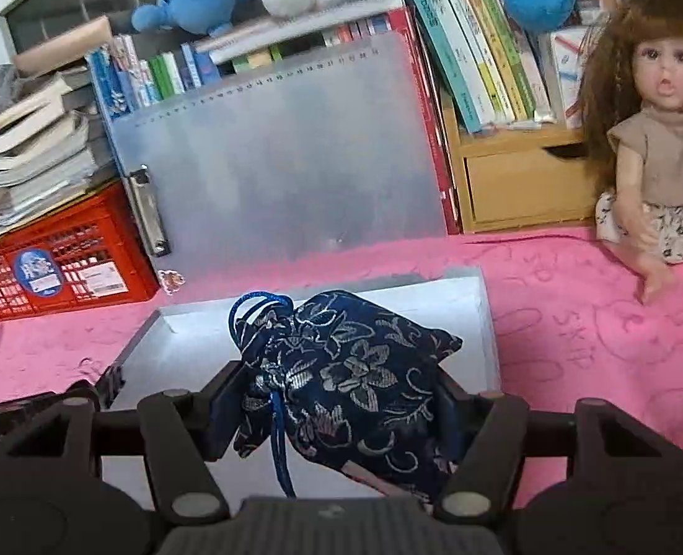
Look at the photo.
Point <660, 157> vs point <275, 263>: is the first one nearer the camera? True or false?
True.
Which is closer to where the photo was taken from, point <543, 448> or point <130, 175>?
Point <543, 448>.
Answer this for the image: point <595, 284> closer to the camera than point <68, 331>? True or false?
True.
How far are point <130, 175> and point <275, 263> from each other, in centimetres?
About 18.3 cm.
